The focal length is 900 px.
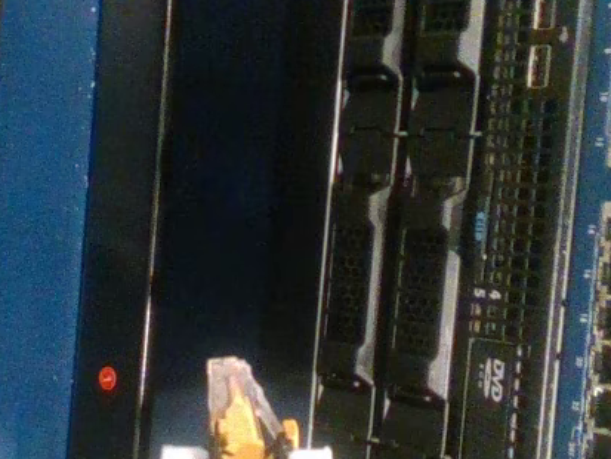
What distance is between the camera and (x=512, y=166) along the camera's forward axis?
0.299 m

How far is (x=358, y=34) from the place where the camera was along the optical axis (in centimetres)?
33.2

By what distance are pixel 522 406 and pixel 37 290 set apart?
0.189m

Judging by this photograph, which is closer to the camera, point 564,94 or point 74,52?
point 564,94

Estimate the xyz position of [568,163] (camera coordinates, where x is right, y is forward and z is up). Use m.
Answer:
(0.083, 0.294, 0.021)

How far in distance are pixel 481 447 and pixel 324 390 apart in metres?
0.062

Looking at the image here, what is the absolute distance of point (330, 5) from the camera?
34.0 centimetres

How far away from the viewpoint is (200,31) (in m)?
0.382

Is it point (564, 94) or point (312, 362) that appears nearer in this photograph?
point (564, 94)

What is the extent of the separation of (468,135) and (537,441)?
10.2 centimetres

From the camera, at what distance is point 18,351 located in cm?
34.8

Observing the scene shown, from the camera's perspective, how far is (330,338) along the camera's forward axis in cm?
33.1

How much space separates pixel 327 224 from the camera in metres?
0.334

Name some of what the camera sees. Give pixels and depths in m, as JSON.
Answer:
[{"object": "black server panel", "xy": [511, 218], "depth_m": 0.298}, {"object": "DVD logo", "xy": [496, 379], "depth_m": 0.297}]

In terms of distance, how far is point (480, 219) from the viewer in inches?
11.80

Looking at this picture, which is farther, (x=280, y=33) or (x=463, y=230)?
(x=280, y=33)

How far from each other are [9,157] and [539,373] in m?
0.205

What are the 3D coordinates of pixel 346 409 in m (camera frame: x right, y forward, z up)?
(0.015, 0.326, -0.065)
